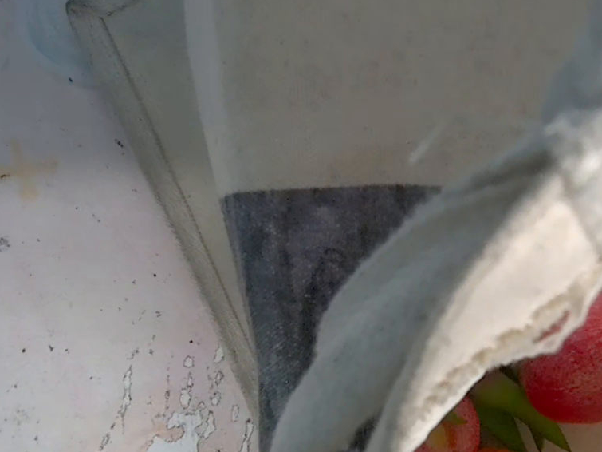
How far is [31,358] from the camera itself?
0.252 metres

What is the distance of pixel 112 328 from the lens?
0.855 feet

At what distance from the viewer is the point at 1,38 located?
0.265 meters

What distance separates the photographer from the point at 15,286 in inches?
10.01

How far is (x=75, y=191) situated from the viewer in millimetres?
264

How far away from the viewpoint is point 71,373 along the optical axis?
25.4 centimetres

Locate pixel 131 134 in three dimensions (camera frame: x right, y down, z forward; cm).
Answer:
(-7.3, -3.6, 27.2)

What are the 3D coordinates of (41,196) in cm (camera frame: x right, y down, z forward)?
(-10.8, -0.9, 26.1)

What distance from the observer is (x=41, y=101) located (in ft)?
0.870

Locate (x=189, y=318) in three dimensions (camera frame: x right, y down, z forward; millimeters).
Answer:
(-51, 43, 269)

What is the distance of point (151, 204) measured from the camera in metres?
0.271

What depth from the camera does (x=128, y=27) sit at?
277 mm
